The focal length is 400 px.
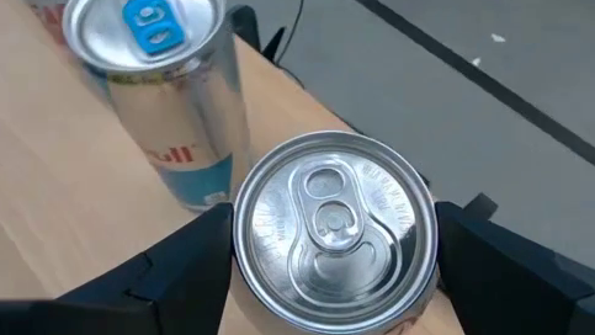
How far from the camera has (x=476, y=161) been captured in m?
1.354

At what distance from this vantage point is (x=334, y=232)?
0.103 metres

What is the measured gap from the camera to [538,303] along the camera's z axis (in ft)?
0.217

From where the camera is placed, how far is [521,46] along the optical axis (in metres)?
1.587

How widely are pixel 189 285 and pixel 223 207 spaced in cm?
3.1

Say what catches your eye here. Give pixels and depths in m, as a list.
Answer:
- silver can (335, 221): 0.104 m
- blue-tabbed can (153, 28): 0.128 m

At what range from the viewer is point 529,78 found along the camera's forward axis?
59.65 inches

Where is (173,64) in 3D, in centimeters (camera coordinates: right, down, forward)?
(-3.9, -3.3, 12.6)

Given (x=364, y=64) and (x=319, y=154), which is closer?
(x=319, y=154)

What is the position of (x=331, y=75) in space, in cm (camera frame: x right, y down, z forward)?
(13.1, -34.8, 150.6)

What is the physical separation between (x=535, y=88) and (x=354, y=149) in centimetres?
166.6

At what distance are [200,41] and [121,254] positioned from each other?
0.497 ft

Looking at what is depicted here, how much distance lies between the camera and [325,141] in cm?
11.7

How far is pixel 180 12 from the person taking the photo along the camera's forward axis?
13.3 centimetres

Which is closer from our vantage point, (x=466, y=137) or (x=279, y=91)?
(x=279, y=91)

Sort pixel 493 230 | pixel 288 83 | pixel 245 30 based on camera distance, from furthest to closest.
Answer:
pixel 245 30 → pixel 288 83 → pixel 493 230

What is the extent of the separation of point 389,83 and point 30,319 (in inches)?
60.64

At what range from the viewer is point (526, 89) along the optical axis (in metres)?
1.491
